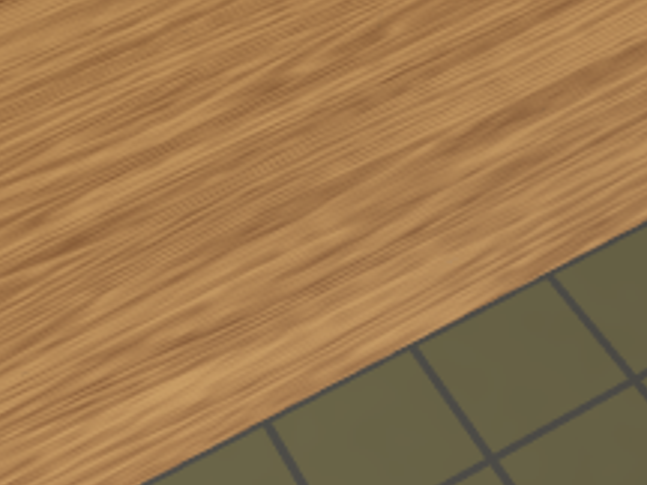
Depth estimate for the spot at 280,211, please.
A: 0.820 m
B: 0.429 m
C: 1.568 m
B
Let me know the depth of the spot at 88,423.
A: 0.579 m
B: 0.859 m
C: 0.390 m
C
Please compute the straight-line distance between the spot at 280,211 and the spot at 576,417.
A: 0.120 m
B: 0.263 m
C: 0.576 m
A
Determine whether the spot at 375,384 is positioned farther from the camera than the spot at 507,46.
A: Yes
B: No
B
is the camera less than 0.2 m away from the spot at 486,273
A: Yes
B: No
B
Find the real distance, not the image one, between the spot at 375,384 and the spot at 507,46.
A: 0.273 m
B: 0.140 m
B
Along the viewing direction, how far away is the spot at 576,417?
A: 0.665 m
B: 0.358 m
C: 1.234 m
B
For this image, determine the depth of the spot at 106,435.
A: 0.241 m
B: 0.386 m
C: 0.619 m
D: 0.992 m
B
